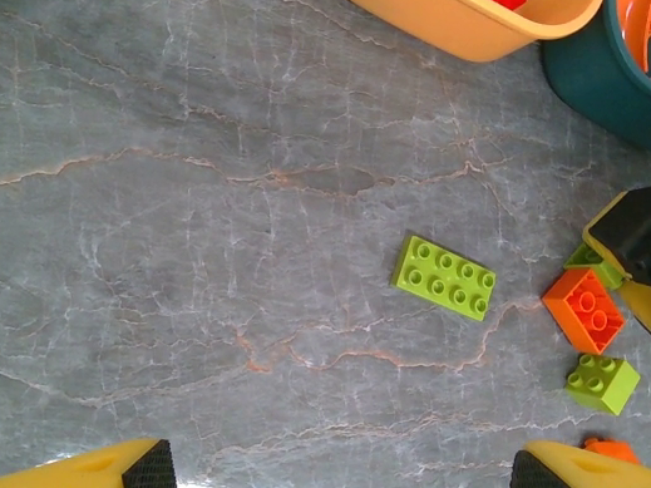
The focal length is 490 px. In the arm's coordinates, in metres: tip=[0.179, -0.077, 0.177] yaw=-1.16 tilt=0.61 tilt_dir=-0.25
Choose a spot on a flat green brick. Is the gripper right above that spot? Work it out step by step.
Flat green brick: pixel (444, 277)
Going straight down, the gripper lands at: (212, 355)
Offset right in the picture: about 0.133 m
Offset up in the picture: about 0.040 m
Picture right, in the arm's axes = (cos(yaw), sin(yaw)) = (cos(-1.16), sin(-1.16)) = (0.399, -0.917)
Picture up, in the arm's axes = (-sin(yaw), cos(yaw)) = (0.917, 0.399)
Move = offset right * picture right + offset up * picture up = 0.133 * (0.399, -0.917) + 0.040 * (0.917, 0.399) = (0.090, -0.106) m
Goal = tip + move = (0.179, -0.077) + (0.090, -0.106) = (0.269, -0.183) m
Length of the move = sqrt(0.090^2 + (-0.106)^2) = 0.139 m
Lined up (within 0.02 m)? 0.139 >= 0.02, so no
